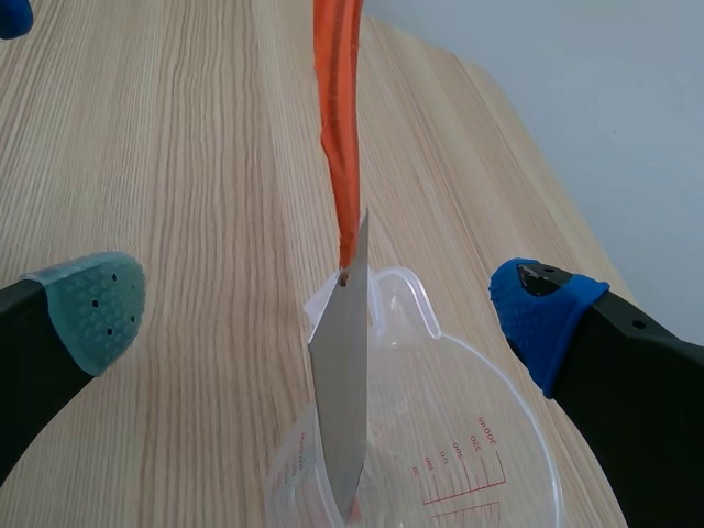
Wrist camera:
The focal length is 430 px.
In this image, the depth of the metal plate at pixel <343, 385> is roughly 118 mm.
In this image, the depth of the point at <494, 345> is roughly 310 mm.
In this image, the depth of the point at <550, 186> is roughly 530 mm.
